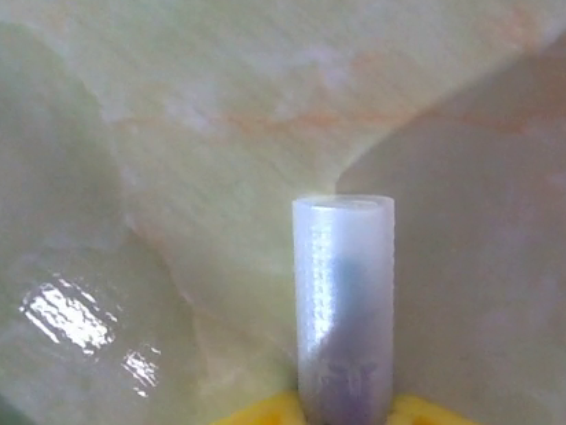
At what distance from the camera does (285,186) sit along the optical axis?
87mm

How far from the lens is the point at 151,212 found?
0.089m

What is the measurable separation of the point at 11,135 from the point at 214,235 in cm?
3.5

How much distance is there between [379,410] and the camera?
0.260 feet

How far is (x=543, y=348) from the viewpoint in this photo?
0.089m

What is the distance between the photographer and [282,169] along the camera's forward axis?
86 millimetres

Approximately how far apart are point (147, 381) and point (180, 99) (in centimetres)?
4.7

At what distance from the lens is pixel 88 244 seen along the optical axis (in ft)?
0.295

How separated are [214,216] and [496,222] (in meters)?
0.046

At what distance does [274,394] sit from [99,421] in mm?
30

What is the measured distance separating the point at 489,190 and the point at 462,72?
0.76 inches

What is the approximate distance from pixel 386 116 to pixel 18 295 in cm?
6.6

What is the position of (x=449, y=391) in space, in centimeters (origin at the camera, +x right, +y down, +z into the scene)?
(2.9, 3.1, 9.1)

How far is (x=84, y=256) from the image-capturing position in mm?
90

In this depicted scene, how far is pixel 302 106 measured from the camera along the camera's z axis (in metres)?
0.084

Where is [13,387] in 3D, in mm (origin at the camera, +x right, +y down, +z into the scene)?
(-45, 29, 95)

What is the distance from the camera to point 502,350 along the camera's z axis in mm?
89

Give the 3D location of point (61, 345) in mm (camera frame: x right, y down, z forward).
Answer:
(-37, 22, 93)
